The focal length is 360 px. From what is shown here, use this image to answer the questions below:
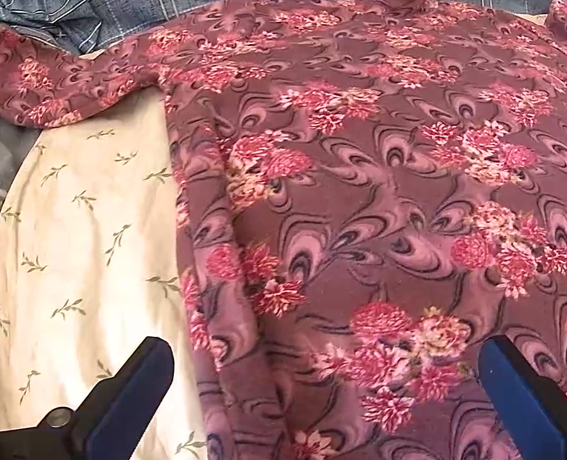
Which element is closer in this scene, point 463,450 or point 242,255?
point 463,450

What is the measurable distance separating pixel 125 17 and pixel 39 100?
0.18 meters

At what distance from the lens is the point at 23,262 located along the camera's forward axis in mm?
194

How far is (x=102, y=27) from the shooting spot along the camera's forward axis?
1.307 ft

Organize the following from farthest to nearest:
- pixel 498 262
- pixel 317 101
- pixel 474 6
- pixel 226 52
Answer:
pixel 474 6, pixel 226 52, pixel 317 101, pixel 498 262

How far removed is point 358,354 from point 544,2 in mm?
588

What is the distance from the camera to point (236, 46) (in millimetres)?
303

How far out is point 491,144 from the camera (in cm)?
20.0

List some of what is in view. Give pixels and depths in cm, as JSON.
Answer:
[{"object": "shirt", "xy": [403, 214], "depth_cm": 17.4}, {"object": "cream sheet", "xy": [79, 261], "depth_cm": 19.2}]

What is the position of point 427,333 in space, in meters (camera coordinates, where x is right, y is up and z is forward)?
(0.061, -0.045, 0.144)

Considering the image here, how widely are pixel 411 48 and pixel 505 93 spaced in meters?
0.10

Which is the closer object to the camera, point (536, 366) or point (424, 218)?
point (536, 366)

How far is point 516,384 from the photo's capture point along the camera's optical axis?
0.07m

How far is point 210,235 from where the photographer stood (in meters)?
0.17

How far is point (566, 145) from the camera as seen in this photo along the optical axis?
193mm

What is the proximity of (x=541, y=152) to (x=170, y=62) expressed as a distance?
307mm

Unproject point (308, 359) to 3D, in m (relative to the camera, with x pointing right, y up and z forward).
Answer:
(0.010, -0.055, 0.147)

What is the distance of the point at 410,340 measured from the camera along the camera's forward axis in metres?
0.14
